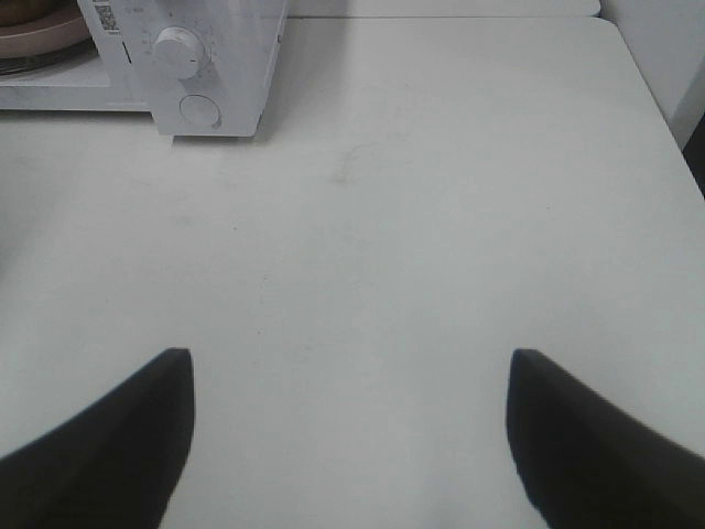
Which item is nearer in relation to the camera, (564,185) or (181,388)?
(181,388)

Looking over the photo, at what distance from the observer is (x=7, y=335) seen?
1.328 ft

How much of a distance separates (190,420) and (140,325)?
315 millimetres

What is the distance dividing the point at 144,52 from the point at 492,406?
0.38 meters

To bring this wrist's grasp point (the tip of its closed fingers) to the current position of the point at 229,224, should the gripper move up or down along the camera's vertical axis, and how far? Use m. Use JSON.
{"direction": "up", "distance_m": 0.048}

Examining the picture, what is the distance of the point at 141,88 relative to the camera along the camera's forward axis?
0.52 metres

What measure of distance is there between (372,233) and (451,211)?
7.1 centimetres

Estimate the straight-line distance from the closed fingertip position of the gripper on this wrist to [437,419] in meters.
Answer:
0.25

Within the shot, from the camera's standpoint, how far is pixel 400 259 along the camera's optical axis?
43.7 cm

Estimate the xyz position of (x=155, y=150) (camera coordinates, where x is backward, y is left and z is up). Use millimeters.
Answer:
(-533, 190, 90)

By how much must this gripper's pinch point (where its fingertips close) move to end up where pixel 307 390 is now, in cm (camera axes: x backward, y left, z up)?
(-24.8, 3.0, -6.7)

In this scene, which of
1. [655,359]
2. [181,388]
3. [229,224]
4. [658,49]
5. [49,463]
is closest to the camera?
[49,463]

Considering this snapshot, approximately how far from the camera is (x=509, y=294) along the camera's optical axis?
1.354 ft

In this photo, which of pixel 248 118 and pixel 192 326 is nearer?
pixel 192 326

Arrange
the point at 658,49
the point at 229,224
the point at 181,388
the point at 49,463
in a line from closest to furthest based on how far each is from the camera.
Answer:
the point at 49,463
the point at 181,388
the point at 229,224
the point at 658,49

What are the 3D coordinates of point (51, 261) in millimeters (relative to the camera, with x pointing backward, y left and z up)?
(-448, 243, -15)

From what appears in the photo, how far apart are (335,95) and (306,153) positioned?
9.5 cm

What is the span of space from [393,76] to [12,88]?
376mm

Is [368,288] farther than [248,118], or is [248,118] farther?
[248,118]

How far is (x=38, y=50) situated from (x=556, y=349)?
52.8 centimetres

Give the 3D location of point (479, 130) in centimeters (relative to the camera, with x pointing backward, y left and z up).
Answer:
(-53.8, -12.4, 11.0)

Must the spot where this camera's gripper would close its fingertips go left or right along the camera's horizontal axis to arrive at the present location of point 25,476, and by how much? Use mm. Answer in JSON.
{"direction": "left", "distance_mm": 41}

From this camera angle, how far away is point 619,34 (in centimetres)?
64.1

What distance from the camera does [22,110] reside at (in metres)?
0.58

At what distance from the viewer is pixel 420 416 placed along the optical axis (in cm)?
35.5

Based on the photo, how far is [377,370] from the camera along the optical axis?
37.6 centimetres

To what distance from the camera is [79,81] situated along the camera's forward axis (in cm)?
52.9
